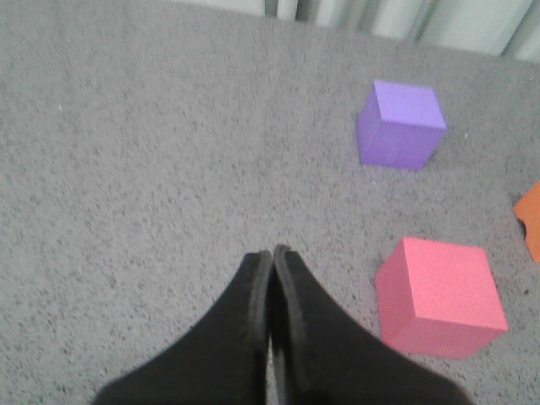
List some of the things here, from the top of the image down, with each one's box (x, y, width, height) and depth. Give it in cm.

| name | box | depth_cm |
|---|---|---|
| purple cube | [357, 80, 89, 90] | 37.6 |
| pink cube | [375, 237, 133, 122] | 26.2 |

